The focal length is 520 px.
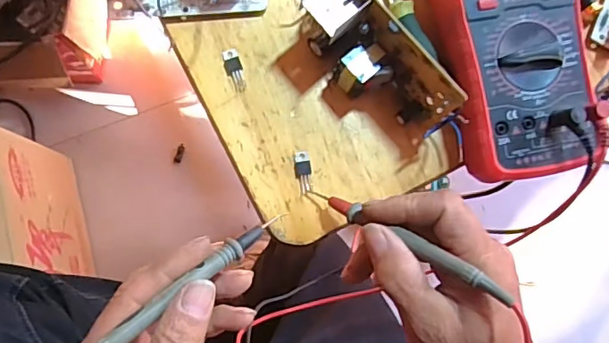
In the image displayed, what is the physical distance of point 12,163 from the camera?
63.2 centimetres

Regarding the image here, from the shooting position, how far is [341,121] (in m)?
0.363

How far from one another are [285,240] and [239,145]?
0.237ft

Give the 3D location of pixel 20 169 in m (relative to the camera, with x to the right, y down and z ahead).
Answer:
(-0.355, -0.003, 0.648)

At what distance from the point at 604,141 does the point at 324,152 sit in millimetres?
174

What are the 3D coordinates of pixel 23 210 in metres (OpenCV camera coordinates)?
(-0.343, 0.047, 0.634)

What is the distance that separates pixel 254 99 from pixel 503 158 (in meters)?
0.169

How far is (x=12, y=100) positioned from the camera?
89.1 centimetres

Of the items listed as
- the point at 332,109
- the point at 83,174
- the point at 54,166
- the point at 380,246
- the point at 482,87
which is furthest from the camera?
the point at 83,174

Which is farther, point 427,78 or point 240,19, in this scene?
point 240,19

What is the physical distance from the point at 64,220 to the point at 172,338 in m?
0.580

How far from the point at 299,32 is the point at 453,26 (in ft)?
0.344

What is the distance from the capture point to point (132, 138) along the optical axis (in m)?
0.897

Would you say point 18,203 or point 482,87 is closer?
point 482,87

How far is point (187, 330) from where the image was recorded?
0.260 meters

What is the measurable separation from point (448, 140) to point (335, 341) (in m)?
0.285

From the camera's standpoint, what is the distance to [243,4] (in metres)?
0.362

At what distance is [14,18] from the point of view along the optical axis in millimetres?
830

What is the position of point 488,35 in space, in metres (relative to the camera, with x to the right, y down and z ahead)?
(0.118, -0.087, 0.333)

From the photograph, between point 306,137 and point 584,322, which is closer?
point 306,137

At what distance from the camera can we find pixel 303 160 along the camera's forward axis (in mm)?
353

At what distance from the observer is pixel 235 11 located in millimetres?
363

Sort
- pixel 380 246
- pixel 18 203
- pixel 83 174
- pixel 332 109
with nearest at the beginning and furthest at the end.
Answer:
pixel 380 246, pixel 332 109, pixel 18 203, pixel 83 174
